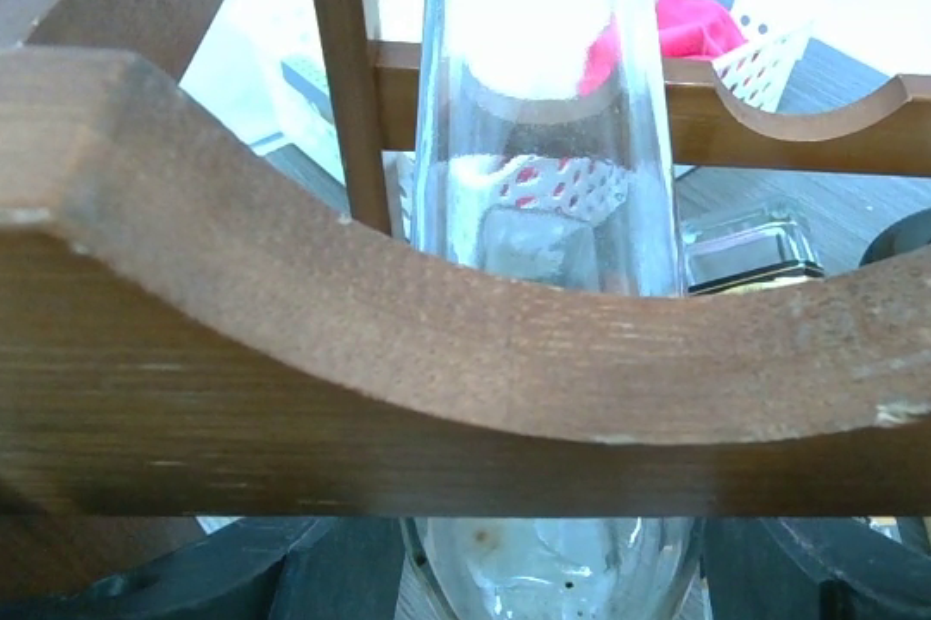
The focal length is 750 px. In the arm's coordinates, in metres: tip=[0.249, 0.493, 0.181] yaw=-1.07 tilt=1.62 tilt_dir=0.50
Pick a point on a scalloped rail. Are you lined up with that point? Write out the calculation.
Scalloped rail: pixel (147, 343)
Where the gripper would land if lowered straight down: (551, 450)
Gap right in the image ≈ -0.031 m
Gap up in the image ≈ -0.055 m (as if seen from straight overhead; perspective puts the point's pixel above the landing spot)
Image right, in the arm's axes = (cos(yaw), sin(yaw)) = (cos(-1.07), sin(-1.07)) = (0.480, -0.877)
Image up, in the arm's axes = (-sin(yaw), cos(yaw)) = (0.877, 0.480)
Move = gap right · image right + gap up · image up = -0.031 · (0.480, -0.877) + (-0.055) · (0.877, 0.480) = (-0.063, 0.001) m
Goal = tip + move = (0.249, 0.493) + (-0.063, 0.001) = (0.186, 0.494) m
Length of the move = √((-0.063)² + 0.001²) = 0.063 m
Lined up (within 0.02 m)? 0.063 ≥ 0.02, so no
